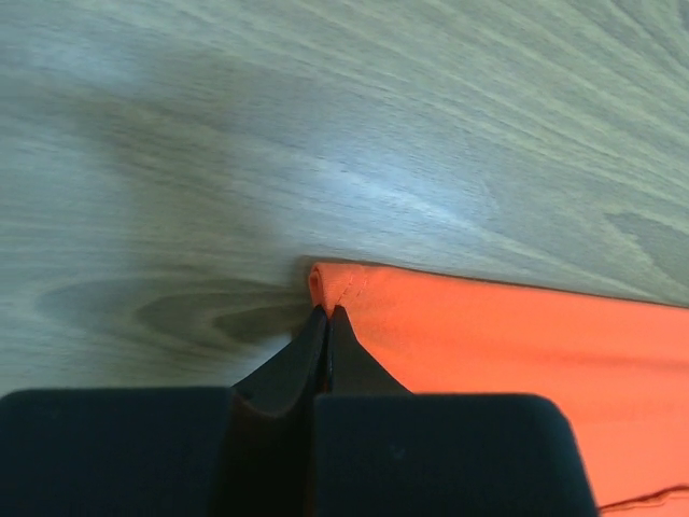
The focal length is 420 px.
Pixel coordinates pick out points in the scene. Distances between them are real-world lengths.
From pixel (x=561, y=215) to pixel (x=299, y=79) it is 13.1 cm.
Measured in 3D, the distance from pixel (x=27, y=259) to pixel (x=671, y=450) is 36.9 cm.
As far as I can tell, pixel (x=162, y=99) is 11.7 cm from the camera.
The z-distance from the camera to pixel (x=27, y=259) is 11.5 cm.
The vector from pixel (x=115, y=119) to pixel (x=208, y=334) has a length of 7.1 cm.
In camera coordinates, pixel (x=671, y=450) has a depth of 28.0 cm.
